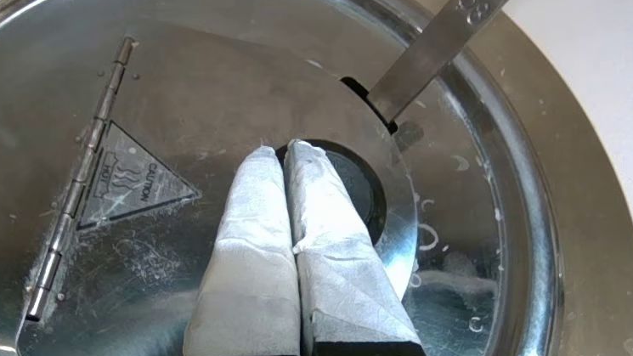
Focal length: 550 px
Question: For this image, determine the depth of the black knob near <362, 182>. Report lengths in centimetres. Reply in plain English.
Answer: The black knob near <362, 182> sits 19.3 cm from the camera.

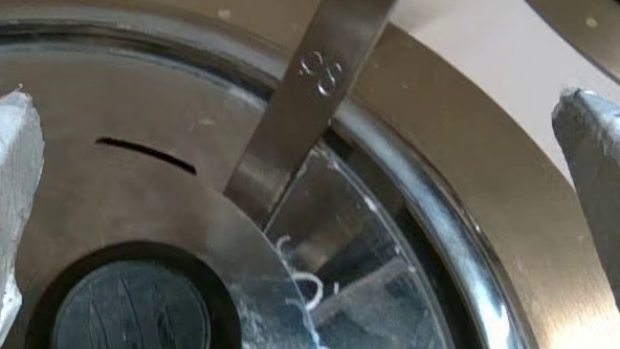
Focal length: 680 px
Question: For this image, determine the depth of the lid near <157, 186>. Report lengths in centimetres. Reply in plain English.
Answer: The lid near <157, 186> sits 17.9 cm from the camera.

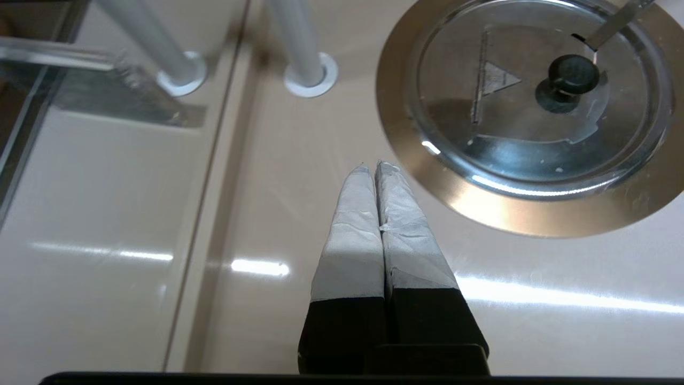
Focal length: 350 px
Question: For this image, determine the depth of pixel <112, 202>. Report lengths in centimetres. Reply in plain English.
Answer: Pixel <112, 202> sits 35.8 cm from the camera.

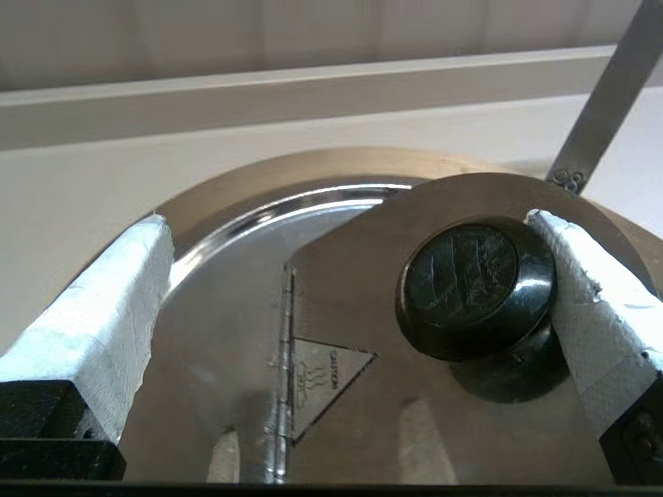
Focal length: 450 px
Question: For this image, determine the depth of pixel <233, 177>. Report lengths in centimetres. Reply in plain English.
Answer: Pixel <233, 177> sits 23.4 cm from the camera.

